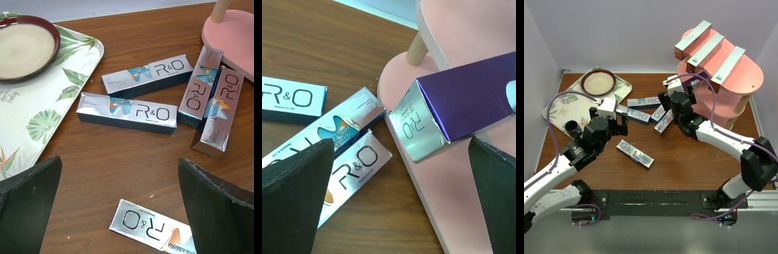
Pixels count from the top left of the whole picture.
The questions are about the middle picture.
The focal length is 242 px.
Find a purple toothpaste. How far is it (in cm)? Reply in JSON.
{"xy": [496, 95], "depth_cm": 14.7}
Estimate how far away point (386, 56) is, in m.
0.441
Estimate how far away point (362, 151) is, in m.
0.312
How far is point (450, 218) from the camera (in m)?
0.330
